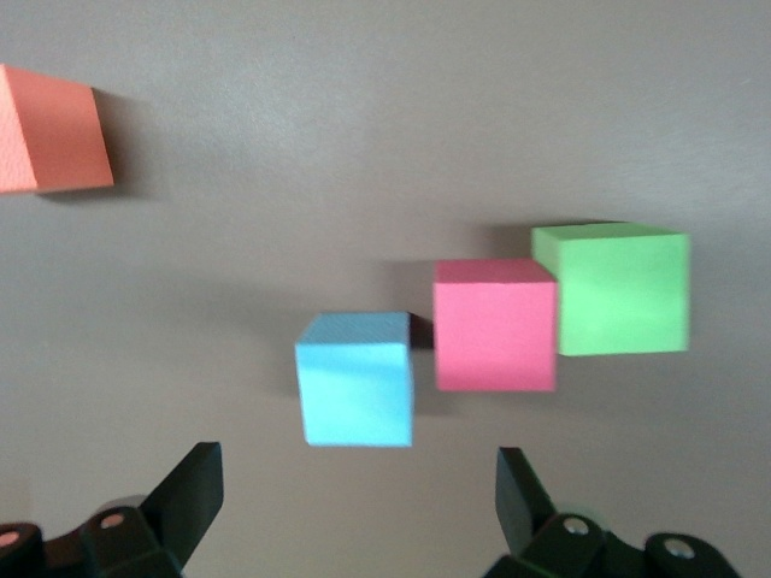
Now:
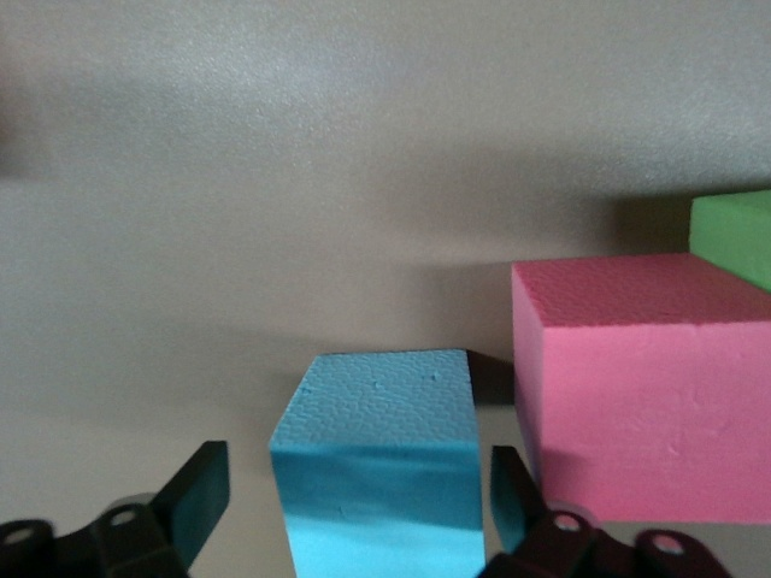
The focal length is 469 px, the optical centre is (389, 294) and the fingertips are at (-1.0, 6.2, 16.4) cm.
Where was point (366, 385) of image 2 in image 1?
[349, 325]
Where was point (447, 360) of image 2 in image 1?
[396, 315]
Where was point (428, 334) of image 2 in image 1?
[387, 302]
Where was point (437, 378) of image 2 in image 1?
[389, 323]
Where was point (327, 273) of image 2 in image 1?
[329, 263]
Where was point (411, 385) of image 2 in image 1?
[374, 326]
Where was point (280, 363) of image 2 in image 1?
[297, 316]
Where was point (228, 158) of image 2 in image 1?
[273, 193]
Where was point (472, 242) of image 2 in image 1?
[414, 248]
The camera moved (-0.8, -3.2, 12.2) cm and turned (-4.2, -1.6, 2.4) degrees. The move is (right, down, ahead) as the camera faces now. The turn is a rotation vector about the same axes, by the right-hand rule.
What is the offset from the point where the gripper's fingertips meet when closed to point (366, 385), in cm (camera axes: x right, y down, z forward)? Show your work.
Same point in image 1: (349, 325)
Lens distortion: small
Corrected for the turn = (349, 325) rotated by (4.2, 1.6, -2.4) degrees = (363, 292)
Disparity in y = 292 - 385 = -93 px
Pixels from centre = 292 - 294 = -2 px
Depth = (focal length · move down - pixels from centre · move ahead) / disparity = (469 · (-3.2) - (-2) · 12.2) / (-93) = (-1500.8 - (-24.4)) / (-93) = -1476.4 / (-93) = 15.9 cm
Right of the camera = (x - centre x) · depth / focal length = (366 - 389) · 15.9 / 469 = -0.8 cm
Down from the camera = (y - centre y) · depth / focal length = (385 - 294) · 15.9 / 469 = 3.1 cm
Offset = (right, down, depth) - fingertips = (-0.8, 3.1, 15.9) - (-1.0, 6.2, 16.4) = (0.2, -3.1, -0.5) cm
Between the fingers? no
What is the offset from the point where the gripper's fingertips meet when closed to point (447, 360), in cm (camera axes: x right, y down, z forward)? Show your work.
Same point in image 1: (396, 315)
Lens distortion: small
Corrected for the turn = (396, 315) rotated by (4.2, 1.6, -2.4) degrees = (409, 280)
Disparity in y = 280 - 360 = -80 px
Pixels from centre = 280 - 294 = -14 px
Depth = (focal length · move down - pixels from centre · move ahead) / disparity = (469 · (-3.2) - (-14) · 12.2) / (-80) = (-1500.8 - (-170.8)) / (-80) = -1330 / (-80) = 16.6 cm
Right of the camera = (x - centre x) · depth / focal length = (447 - 389) · 16.6 / 469 = 2.1 cm
Down from the camera = (y - centre y) · depth / focal length = (360 - 294) · 16.6 / 469 = 2.3 cm
Offset = (right, down, depth) - fingertips = (2.1, 2.3, 16.6) - (-1.0, 6.2, 16.4) = (3.1, -3.9, 0.2) cm
Between the fingers? no
